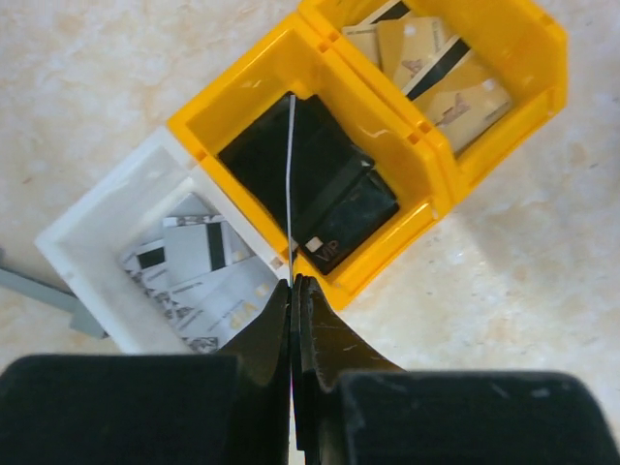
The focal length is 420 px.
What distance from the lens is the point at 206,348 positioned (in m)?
0.340

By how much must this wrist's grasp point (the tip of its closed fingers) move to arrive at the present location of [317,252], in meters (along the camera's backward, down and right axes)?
(-0.194, -0.003, 0.009)

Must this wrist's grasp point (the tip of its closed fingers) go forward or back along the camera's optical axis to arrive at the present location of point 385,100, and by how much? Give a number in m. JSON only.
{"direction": "forward", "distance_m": 0.134}

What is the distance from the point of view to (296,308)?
11.0 cm

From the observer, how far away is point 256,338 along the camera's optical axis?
8.9cm

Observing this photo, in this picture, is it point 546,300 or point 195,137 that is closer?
point 195,137

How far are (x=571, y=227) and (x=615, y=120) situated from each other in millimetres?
99

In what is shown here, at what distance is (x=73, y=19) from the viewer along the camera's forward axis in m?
0.375

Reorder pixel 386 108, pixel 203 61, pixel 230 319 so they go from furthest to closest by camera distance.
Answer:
pixel 203 61, pixel 230 319, pixel 386 108

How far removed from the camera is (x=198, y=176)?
27.8 centimetres

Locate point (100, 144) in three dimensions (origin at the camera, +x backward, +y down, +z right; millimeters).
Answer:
(-364, -78, -186)

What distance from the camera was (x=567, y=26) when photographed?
362 mm

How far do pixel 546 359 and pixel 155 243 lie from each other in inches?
13.07

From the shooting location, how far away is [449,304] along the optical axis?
0.346m

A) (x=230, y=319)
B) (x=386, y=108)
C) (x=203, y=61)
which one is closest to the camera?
(x=386, y=108)

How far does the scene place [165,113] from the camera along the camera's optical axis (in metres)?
0.365

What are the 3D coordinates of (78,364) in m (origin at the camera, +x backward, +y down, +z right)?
(-0.033, 0.011, -0.019)

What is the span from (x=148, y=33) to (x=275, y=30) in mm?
155

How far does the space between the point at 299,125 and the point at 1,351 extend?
1.057ft

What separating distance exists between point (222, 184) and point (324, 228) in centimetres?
10.1

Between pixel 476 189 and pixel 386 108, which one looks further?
pixel 476 189

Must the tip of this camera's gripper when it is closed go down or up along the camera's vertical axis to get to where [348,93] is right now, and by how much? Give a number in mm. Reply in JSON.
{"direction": "up", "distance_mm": 116}

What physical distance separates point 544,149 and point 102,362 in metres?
0.394

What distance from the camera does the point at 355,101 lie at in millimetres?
293

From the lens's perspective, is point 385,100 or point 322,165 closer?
point 385,100

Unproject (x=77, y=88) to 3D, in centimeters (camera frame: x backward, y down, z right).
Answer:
(-36.9, -13.0, -20.9)

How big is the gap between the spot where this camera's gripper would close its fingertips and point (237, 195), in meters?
0.141
